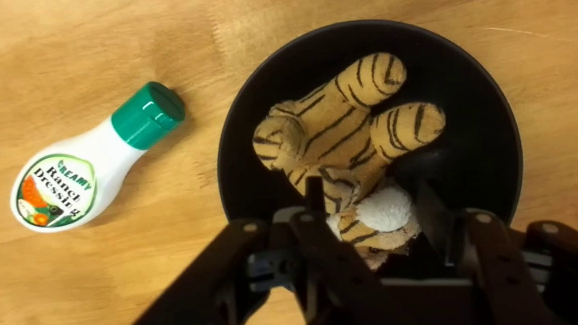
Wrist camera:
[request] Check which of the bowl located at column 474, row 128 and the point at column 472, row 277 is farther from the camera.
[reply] bowl located at column 474, row 128
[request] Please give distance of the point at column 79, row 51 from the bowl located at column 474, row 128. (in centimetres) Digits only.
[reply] 28.9
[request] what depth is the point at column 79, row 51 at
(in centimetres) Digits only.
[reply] 29.0
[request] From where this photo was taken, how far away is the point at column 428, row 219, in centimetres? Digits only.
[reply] 15.6
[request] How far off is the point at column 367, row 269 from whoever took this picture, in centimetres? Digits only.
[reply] 9.2
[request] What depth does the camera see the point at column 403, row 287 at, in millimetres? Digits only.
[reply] 94
